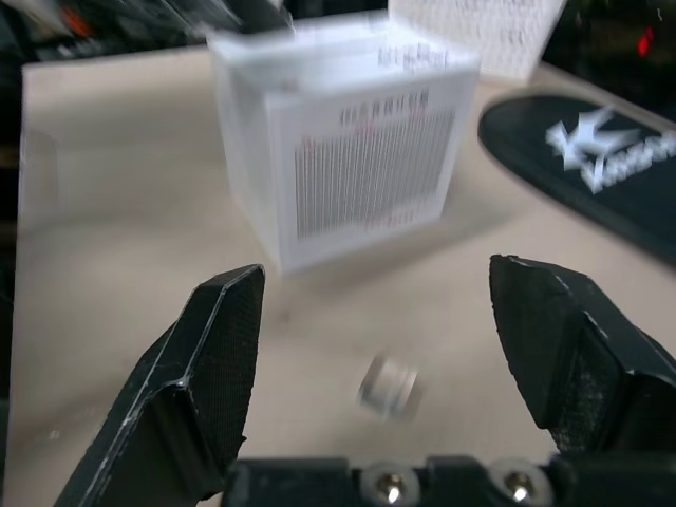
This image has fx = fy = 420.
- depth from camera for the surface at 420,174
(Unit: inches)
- ~13 inches
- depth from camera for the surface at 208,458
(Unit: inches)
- ~3 inches
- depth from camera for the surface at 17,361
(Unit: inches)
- ~11 inches
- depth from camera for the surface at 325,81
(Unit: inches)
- ~10 inches
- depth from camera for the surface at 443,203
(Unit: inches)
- ~14 inches
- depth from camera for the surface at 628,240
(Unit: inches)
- ~14 inches
